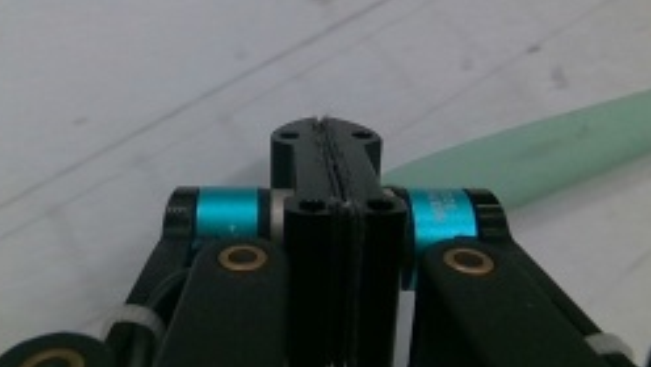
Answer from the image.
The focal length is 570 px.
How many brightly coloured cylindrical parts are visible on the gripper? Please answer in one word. Two
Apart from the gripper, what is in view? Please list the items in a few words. A long green tapered object and a pale surface
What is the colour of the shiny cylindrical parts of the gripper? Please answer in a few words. Bright blue
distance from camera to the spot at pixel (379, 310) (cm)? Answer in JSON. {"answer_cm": 7.4}
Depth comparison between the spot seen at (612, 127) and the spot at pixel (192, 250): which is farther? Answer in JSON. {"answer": "spot seen at (612, 127)"}
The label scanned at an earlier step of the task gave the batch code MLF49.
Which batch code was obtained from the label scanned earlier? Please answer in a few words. MLF49
